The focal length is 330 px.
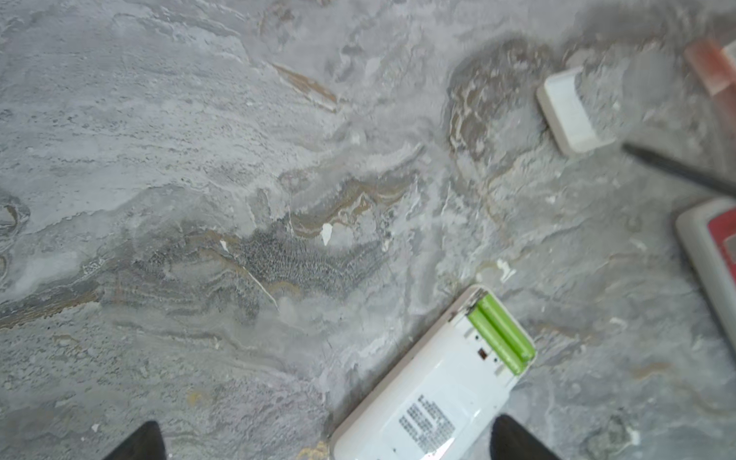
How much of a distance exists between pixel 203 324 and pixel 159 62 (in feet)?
0.524

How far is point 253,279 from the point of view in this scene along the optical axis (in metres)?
0.188

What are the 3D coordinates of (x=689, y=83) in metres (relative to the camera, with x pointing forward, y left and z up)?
(0.300, -0.247, 0.105)

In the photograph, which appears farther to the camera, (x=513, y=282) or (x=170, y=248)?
(x=513, y=282)

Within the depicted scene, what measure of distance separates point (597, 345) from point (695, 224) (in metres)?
0.103

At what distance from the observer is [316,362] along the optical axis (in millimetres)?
186

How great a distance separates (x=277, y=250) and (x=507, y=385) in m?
0.152

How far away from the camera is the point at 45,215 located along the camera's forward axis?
168 millimetres

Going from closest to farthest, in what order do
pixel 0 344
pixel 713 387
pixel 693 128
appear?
pixel 0 344
pixel 713 387
pixel 693 128

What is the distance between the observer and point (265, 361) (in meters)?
0.179

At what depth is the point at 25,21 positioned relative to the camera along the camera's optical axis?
0.619 feet

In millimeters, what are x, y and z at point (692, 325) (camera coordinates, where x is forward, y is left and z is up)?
(251, -216, -61)

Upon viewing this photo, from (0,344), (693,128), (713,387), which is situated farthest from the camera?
(693,128)

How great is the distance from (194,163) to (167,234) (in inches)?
1.75

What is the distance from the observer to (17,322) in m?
0.153

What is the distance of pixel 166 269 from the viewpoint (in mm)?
177

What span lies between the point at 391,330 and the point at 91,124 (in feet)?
0.715

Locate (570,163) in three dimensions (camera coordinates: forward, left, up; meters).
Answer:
(0.258, -0.141, 0.043)

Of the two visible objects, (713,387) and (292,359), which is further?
(713,387)

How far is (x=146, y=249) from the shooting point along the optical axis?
177mm

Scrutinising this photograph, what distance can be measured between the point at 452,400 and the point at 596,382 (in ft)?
0.349

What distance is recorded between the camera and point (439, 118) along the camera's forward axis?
0.793 ft

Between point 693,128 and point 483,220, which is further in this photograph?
point 693,128
